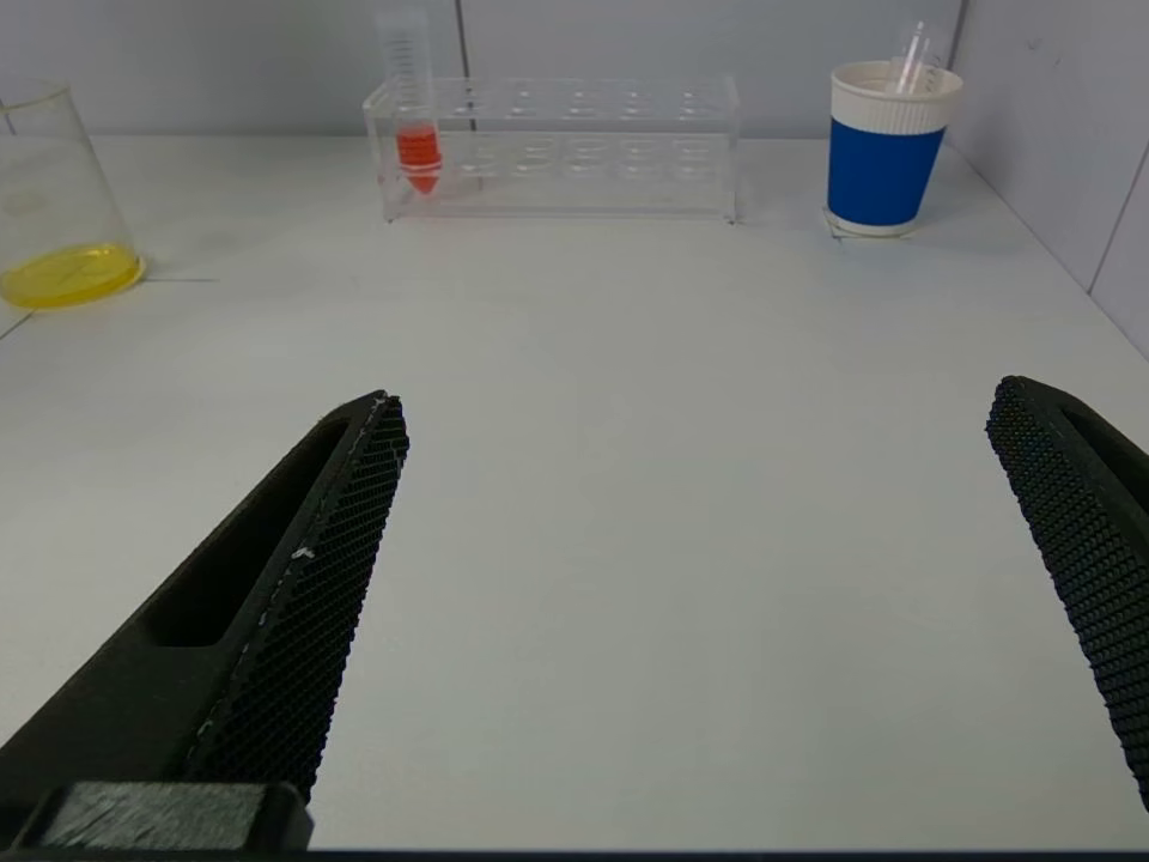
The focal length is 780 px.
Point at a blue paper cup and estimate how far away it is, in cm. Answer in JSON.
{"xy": [889, 123], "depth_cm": 45.1}
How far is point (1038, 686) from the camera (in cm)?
24.7
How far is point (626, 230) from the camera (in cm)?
51.3
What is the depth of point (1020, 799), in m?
0.218
